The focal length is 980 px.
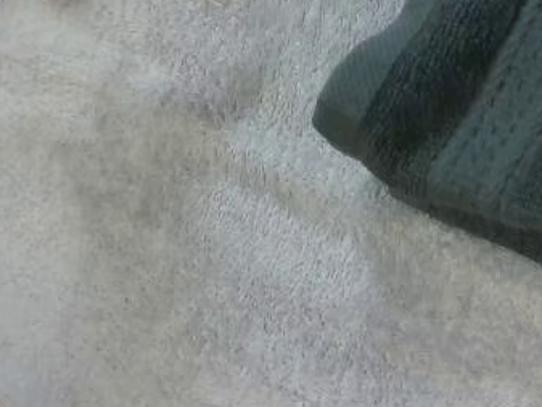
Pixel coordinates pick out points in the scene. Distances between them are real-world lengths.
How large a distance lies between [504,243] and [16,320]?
0.283m

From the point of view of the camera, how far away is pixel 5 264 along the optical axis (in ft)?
1.790

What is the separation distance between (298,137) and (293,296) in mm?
72

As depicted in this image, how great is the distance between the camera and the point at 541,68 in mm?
341

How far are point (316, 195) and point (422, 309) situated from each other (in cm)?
7.3

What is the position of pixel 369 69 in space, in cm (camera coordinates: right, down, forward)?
(3.6, -5.0, 36.5)

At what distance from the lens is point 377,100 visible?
1.182ft

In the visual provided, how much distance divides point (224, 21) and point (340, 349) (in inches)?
6.53

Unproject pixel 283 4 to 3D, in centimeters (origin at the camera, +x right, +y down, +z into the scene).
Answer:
(0.6, -9.1, 45.3)

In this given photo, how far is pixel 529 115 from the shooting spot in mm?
342

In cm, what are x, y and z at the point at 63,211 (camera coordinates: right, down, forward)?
(-10.7, 0.5, 52.4)

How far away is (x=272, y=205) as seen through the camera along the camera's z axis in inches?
17.67

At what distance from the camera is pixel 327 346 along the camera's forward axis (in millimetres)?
426

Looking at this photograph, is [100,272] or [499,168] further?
[100,272]

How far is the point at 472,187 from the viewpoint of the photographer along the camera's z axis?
0.354 m

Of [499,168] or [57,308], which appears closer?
[499,168]

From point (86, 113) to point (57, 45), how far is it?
4.3 centimetres

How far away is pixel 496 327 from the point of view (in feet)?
1.251

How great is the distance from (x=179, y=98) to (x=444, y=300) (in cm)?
17.2

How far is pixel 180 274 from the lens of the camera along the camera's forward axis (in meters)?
0.476
